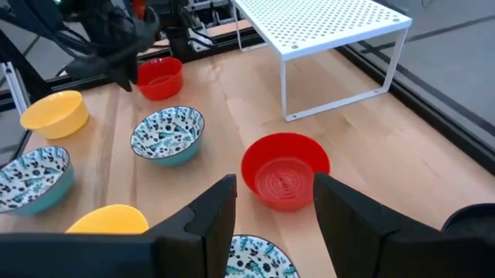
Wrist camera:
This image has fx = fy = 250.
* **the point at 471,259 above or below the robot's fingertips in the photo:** below
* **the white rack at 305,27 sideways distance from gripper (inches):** right 3
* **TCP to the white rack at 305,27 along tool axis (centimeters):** 36
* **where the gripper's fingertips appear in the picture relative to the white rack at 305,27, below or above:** below
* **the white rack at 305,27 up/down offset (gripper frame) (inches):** up 3
